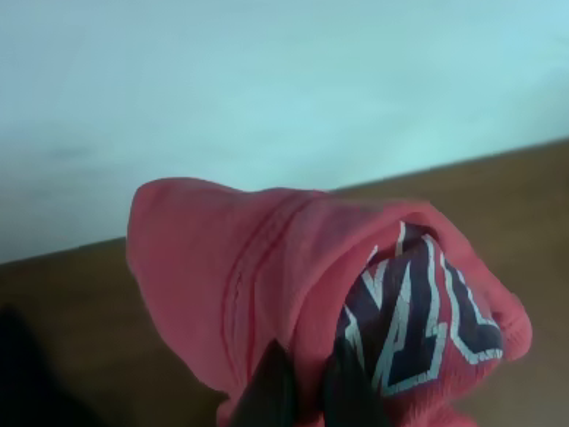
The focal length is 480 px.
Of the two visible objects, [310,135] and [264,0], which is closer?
[264,0]

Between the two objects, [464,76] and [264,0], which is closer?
[264,0]

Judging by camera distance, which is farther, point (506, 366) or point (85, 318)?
point (85, 318)

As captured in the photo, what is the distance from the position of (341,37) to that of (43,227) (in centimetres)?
39.4

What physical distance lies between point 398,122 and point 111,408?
443 millimetres

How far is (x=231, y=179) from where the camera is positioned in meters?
0.568

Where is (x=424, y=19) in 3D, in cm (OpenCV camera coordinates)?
(13.2, -18.2, 43.1)

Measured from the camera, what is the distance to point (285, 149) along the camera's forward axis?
0.547 meters

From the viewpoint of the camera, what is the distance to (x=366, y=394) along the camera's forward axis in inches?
2.74

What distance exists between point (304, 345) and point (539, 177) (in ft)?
2.192

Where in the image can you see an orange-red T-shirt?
[285,268]

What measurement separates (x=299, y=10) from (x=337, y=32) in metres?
0.046

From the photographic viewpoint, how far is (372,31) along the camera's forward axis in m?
0.429

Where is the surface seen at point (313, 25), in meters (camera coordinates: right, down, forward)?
(0.026, -0.165, 0.410)

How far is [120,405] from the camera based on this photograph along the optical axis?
507 millimetres

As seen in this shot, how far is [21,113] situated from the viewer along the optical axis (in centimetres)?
41.8

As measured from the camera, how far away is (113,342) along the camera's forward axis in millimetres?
542

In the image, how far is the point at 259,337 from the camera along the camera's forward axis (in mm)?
104
